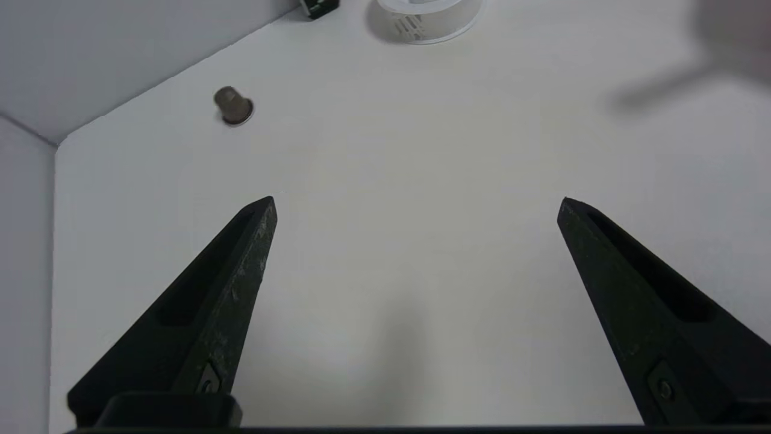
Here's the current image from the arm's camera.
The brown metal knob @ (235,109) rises 1.1 inches from the table.
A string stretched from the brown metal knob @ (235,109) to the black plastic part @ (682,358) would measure 15.6 inches.
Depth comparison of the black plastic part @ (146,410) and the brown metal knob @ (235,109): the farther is the brown metal knob.
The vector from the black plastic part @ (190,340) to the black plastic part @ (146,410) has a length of 0.6 inches.
